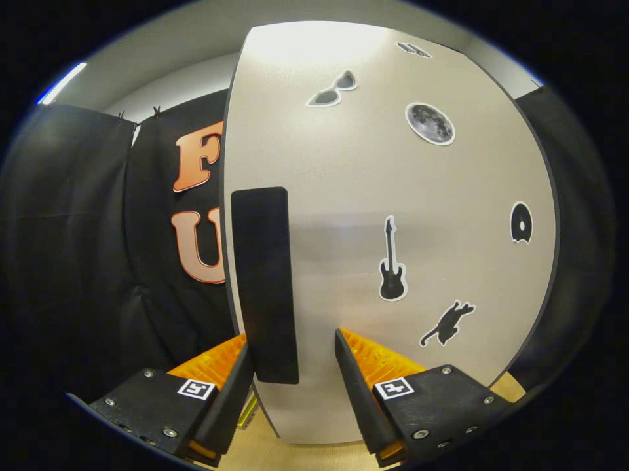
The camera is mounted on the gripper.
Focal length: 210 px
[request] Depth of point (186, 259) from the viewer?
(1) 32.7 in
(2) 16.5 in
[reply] 1
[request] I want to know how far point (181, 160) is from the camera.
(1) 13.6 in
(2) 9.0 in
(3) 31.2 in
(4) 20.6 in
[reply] 3
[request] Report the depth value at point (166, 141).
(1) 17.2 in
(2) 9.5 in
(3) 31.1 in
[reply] 3
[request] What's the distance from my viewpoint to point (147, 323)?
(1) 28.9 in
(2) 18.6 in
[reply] 1
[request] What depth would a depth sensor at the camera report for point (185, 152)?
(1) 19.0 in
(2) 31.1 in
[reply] 2
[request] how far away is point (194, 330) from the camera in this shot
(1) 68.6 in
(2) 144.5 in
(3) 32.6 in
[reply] 3
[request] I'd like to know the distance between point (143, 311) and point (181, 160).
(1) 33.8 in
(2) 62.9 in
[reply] 1
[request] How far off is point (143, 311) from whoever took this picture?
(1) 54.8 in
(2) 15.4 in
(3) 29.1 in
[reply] 3
